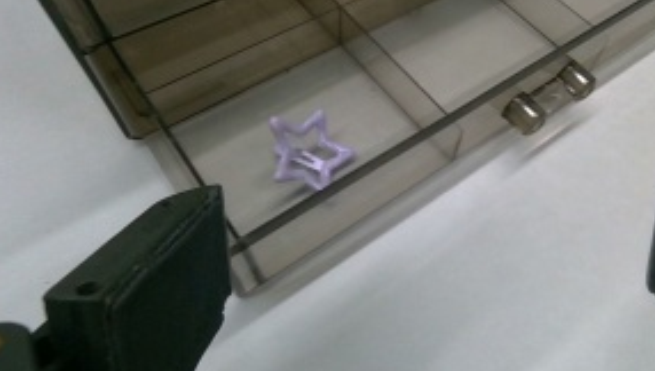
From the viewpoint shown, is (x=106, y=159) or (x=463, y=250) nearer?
(x=463, y=250)

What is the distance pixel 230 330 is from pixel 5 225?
3.11 inches

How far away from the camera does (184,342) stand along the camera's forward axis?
76 millimetres

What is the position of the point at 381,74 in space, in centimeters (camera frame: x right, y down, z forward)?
(2.1, -4.2, 18.7)

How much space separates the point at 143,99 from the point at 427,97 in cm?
9.5

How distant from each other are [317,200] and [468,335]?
0.06 m

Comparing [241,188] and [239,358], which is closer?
[239,358]

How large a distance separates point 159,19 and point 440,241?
0.344 feet

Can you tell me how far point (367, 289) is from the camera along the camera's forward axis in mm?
144

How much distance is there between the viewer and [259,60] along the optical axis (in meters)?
0.18

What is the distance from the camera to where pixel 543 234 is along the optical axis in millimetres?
149

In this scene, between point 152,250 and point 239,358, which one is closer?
point 152,250

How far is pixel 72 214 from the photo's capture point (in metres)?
0.16

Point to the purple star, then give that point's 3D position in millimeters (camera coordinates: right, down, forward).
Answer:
[308, 152], at (-6, -11, 170)

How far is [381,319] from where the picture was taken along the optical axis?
0.455ft

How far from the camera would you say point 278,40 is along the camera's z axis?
17.7 centimetres

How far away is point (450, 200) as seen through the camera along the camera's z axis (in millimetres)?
157

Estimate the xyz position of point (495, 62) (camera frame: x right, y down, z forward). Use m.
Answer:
(0.066, -0.048, 0.188)
